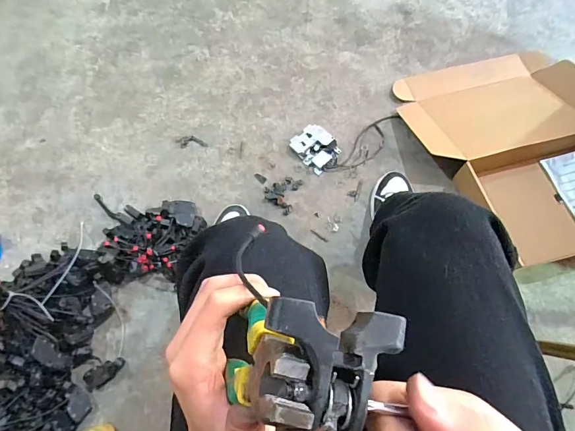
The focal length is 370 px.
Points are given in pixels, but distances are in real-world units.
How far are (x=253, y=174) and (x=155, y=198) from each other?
252 millimetres

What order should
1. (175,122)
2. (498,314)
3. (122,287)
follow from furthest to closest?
(175,122)
(122,287)
(498,314)

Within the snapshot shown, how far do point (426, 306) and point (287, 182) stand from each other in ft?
2.071

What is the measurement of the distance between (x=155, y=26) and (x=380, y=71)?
2.333ft

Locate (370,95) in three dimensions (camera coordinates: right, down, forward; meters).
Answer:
(0.234, -0.338, 1.028)

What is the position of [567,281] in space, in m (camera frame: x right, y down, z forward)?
(0.655, 0.153, 0.857)

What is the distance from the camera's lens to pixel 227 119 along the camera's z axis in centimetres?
100.4

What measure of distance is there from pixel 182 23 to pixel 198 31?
0.219 feet

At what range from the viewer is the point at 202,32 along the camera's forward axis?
1127 millimetres

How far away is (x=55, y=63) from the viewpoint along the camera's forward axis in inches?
43.51

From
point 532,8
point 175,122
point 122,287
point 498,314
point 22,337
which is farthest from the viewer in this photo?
point 532,8

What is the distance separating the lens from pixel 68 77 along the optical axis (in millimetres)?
1081

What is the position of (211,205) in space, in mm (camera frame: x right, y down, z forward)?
(-188, -26, 915)

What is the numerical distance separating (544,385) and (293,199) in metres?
0.661

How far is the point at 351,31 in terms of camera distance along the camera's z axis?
110.8 centimetres

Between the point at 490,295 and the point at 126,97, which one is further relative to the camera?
the point at 126,97

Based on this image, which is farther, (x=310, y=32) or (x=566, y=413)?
(x=310, y=32)

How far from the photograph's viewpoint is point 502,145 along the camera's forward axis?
0.882 meters

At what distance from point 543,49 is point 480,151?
0.474m

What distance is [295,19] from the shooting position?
1.136 metres

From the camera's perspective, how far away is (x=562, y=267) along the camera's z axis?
870 millimetres

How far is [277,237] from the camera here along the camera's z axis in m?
0.336

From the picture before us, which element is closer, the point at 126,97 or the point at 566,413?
the point at 566,413
